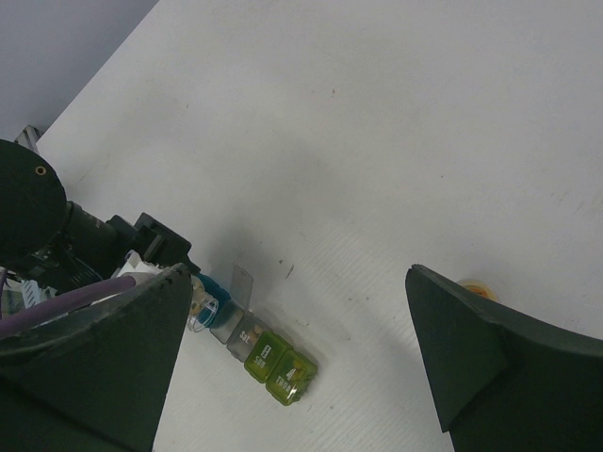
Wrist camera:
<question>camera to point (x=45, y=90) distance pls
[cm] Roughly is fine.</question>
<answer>Point (x=45, y=90) sits about 74 cm away.</answer>
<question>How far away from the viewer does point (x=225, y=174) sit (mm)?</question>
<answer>Around 460 mm.</answer>
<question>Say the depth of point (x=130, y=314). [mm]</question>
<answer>I'd estimate 96 mm.</answer>
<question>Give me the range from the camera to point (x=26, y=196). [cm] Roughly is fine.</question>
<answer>The depth is 17 cm.</answer>
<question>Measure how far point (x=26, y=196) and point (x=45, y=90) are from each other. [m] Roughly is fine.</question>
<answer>It's about 0.75 m.</answer>
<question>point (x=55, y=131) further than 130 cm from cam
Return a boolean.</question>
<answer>false</answer>
